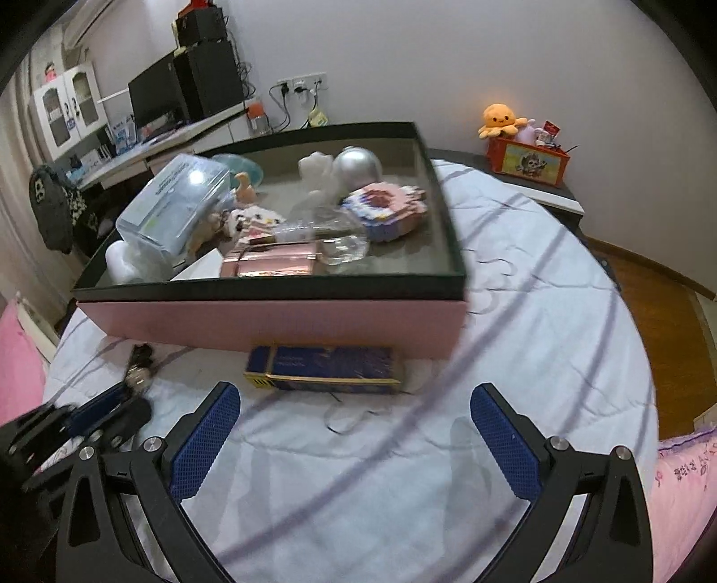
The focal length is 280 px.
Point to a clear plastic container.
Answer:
[175, 206]

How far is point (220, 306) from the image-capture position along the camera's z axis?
117 millimetres

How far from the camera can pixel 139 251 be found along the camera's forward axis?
0.15 meters

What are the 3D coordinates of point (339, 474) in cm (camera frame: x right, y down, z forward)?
(-0.6, 7.4, 10.7)

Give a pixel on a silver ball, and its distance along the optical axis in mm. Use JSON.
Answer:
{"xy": [359, 168], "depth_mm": 204}

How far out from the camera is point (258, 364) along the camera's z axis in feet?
0.44

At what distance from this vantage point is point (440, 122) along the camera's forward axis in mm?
975

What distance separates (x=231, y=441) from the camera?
0.391 feet

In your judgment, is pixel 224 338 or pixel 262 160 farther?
pixel 262 160

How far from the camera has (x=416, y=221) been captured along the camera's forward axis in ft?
0.62

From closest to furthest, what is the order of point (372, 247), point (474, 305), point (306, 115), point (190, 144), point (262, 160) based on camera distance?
point (474, 305) → point (372, 247) → point (262, 160) → point (190, 144) → point (306, 115)

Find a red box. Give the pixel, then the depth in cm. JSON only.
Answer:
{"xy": [529, 157], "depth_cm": 79.5}

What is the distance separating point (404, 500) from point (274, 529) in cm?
6.0

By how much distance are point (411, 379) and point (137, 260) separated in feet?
0.66

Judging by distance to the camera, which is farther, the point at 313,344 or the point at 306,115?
the point at 306,115

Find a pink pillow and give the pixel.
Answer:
(18, 372)

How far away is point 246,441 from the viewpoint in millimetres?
119

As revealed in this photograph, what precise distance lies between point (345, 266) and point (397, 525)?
0.496ft

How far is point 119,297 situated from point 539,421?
244 mm

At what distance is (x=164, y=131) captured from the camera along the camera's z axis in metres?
0.99

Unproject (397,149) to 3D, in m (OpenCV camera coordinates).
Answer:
(0.047, -0.167, 0.256)
